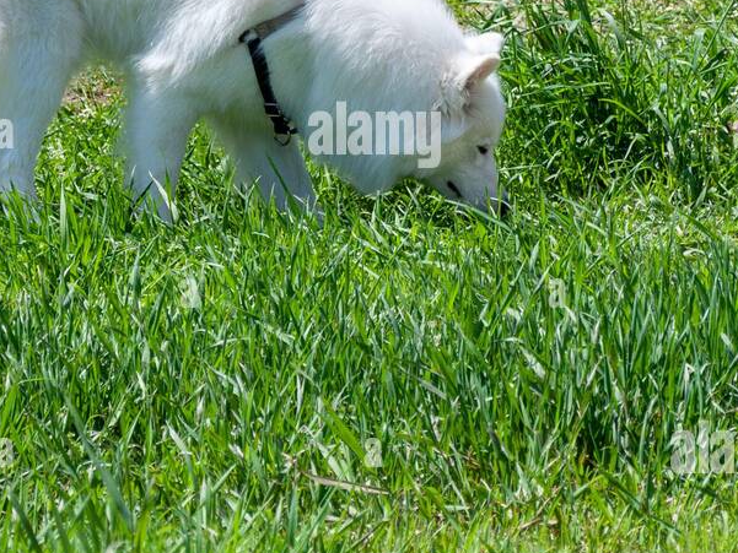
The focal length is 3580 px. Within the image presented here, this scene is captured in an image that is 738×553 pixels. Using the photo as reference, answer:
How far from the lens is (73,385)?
275 inches

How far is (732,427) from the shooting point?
6859 millimetres

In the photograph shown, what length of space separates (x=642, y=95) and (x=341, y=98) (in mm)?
1390

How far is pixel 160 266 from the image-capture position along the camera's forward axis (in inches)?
331

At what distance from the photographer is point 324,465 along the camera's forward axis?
6.71 m

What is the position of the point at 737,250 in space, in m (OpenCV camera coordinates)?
(0.83, -0.06, 8.04)

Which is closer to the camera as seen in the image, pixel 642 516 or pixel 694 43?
pixel 642 516

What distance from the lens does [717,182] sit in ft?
32.1

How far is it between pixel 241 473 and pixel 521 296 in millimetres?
1064

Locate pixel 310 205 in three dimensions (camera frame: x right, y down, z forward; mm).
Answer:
(-157, -189, 9514)

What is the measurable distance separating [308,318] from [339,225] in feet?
4.84

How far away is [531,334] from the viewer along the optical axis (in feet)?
23.4

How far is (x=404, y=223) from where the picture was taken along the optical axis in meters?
9.13

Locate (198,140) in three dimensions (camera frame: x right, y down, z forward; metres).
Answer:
(-0.49, -0.39, 10.34)

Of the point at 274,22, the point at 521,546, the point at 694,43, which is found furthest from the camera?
the point at 694,43

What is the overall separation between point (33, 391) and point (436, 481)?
0.84m

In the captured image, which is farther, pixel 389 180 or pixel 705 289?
pixel 389 180

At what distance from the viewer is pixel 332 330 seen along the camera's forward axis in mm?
7227

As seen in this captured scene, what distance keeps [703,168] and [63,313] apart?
9.45ft

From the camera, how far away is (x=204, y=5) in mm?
8823

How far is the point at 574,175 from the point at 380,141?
3.56ft

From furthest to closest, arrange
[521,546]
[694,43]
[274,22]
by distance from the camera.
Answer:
1. [694,43]
2. [274,22]
3. [521,546]

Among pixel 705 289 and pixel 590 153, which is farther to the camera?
pixel 590 153
